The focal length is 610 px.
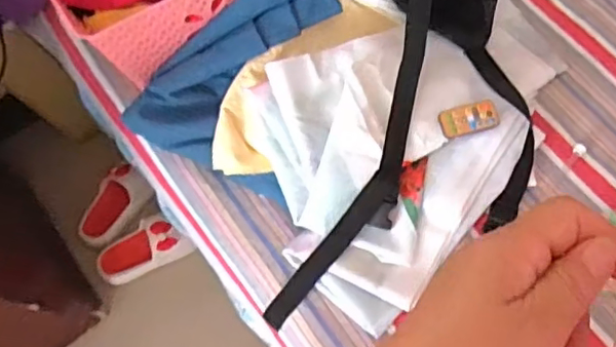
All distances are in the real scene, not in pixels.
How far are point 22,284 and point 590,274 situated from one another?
4.325 feet

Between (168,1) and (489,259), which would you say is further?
(168,1)

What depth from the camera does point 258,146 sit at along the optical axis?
32.27 inches

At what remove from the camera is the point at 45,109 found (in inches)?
52.67

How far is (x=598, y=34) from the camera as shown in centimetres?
89.3

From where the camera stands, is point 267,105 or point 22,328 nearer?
point 267,105

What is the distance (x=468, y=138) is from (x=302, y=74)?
0.242 meters

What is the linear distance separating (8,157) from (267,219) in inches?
30.16

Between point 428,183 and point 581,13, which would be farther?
point 581,13

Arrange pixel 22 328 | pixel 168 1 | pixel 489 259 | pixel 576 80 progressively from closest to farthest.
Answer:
pixel 489 259 → pixel 168 1 → pixel 576 80 → pixel 22 328

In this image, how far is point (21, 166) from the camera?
1401 mm

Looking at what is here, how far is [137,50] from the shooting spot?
0.835 m

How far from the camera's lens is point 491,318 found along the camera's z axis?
213 mm

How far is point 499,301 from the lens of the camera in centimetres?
21.4

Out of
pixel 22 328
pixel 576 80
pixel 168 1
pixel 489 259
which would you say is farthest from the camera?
pixel 22 328

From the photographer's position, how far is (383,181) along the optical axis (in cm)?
79.0

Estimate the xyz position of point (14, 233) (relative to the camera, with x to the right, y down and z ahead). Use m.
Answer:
(-0.582, 0.117, 1.392)

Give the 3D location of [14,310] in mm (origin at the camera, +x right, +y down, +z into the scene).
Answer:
(-462, 219, 1116)

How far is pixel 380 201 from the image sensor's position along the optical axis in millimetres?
793

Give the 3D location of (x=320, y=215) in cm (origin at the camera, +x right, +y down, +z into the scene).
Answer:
(2.1, 5.3, 79.7)

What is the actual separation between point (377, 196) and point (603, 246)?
0.559m

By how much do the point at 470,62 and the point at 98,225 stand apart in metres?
0.915

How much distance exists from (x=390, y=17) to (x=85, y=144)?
2.571 feet
